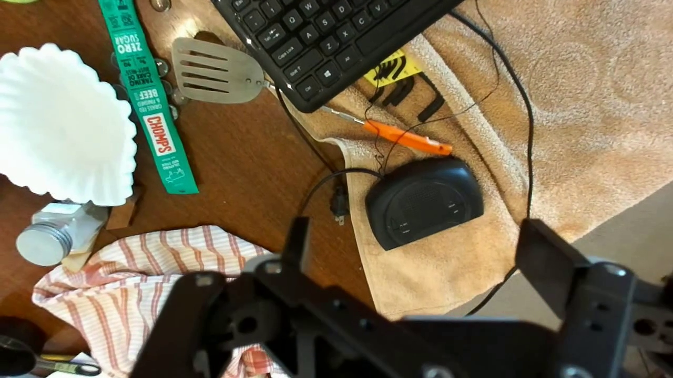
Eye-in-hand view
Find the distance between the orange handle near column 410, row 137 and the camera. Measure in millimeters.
The depth is 428 millimeters.
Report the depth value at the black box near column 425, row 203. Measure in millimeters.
Its depth is about 447 millimeters.
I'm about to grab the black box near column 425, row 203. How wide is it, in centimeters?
About 9.3 centimeters across.
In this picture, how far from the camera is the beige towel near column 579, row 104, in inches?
I'd say 17.9 inches.
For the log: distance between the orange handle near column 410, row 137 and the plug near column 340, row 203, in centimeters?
Around 11.7 centimeters.
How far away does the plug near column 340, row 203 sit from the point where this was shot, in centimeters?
Somewhere near 47.2 centimeters.
